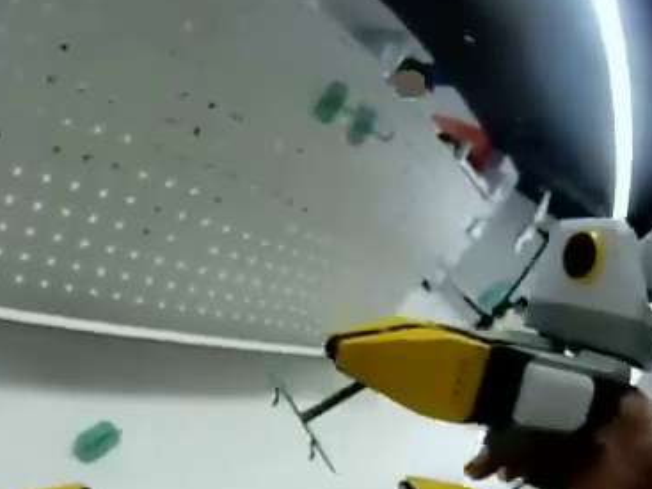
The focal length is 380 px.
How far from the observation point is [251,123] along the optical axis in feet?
1.054

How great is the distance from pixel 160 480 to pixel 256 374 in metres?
0.221

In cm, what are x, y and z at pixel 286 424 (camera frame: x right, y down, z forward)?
(-4.1, 21.0, 40.8)

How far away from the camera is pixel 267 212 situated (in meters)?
0.386

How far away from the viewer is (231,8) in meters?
0.252

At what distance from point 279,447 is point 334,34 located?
1.383 feet

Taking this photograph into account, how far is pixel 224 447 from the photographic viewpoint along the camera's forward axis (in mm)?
319

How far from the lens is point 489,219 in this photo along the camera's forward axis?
5114mm

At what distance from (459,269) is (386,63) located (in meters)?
3.291

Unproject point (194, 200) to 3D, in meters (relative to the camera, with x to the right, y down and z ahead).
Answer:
(-0.118, -0.043, 0.330)

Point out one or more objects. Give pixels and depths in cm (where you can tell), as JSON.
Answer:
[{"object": "white pegboard", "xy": [148, 160], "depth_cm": 28.4}, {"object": "thin green hook", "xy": [302, 418]}]

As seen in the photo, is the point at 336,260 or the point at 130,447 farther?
the point at 336,260

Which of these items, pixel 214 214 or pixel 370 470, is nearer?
pixel 214 214

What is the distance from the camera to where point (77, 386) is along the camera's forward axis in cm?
26.3

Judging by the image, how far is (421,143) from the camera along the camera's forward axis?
45.9 centimetres

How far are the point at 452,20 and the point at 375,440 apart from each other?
3.334 meters

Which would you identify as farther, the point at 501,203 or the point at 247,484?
the point at 501,203

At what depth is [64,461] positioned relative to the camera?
0.196 meters
